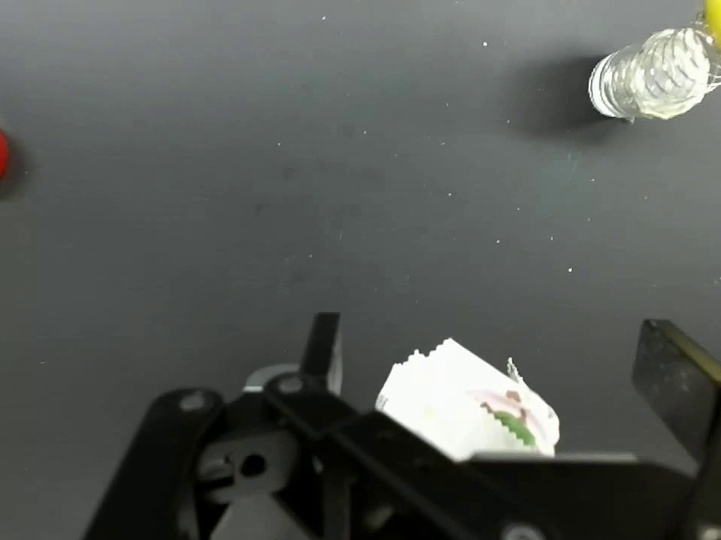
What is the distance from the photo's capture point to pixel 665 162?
443 mm

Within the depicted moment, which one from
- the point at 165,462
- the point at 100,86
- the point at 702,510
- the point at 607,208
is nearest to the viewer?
the point at 702,510

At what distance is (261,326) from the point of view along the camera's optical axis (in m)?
0.452

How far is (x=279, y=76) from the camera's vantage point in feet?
1.342

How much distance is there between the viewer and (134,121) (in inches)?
16.13

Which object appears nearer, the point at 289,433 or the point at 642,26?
the point at 289,433

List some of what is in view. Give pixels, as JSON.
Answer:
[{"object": "cloth", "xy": [453, 405]}]

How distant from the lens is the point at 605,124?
43.2 centimetres

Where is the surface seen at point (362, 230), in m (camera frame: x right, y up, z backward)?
(0.002, 0.031, -0.439)

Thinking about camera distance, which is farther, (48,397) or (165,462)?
(48,397)

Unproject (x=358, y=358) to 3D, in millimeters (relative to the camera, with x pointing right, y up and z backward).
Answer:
(-1, -74, -464)

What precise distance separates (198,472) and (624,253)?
444 mm

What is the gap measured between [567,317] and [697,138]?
0.594 feet

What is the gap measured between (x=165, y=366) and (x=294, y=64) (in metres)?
0.258

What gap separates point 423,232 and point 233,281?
0.512ft

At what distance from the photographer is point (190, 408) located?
0.106m

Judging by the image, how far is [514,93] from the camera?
1.383 ft

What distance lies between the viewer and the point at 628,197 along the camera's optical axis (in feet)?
1.468
